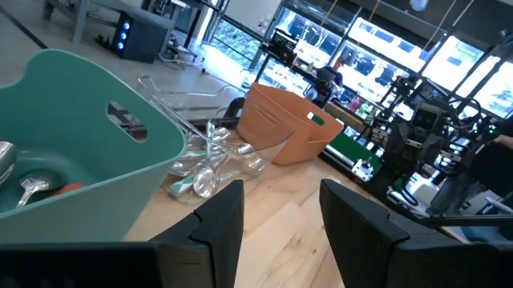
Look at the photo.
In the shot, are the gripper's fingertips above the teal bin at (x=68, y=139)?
No.
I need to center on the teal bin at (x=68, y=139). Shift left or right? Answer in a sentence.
Relative to the end effector, the teal bin at (x=68, y=139) falls on the left.
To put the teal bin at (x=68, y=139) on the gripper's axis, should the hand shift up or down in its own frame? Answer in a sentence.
To aim directly at the teal bin at (x=68, y=139), the end effector must shift, in its own frame, down.
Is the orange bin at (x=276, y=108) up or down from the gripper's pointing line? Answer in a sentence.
In the gripper frame, the vertical direction toward the orange bin at (x=276, y=108) is down.
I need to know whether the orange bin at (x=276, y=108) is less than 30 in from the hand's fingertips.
yes
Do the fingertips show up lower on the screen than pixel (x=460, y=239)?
No.
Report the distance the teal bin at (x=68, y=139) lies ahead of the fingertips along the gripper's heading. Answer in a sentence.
Counting only the direction the gripper points, the teal bin at (x=68, y=139) is ahead of the jaw tips by 6.6 in.
